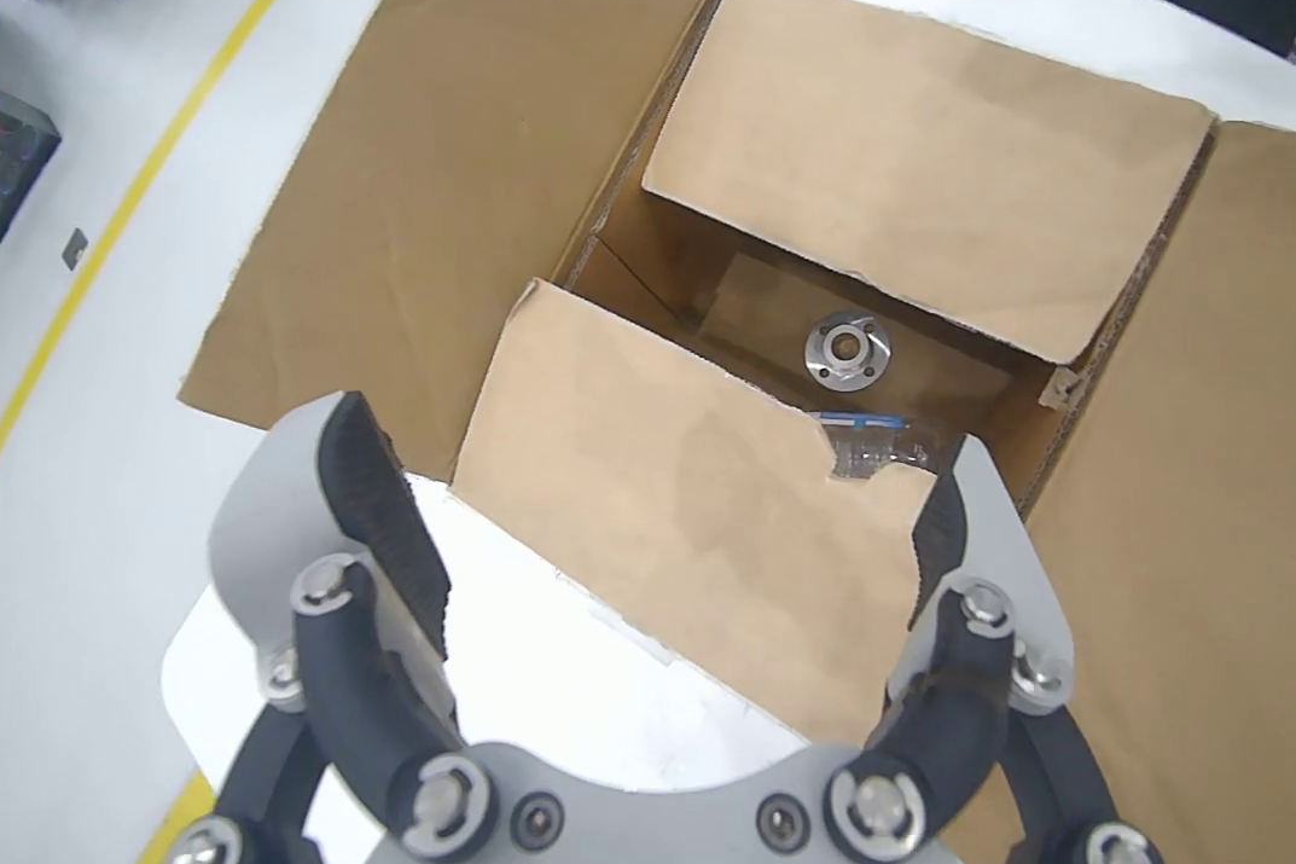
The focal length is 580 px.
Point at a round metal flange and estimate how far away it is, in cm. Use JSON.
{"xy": [846, 349], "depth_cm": 39.4}
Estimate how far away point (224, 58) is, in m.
1.630
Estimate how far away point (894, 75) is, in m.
0.256
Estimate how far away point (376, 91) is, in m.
0.224
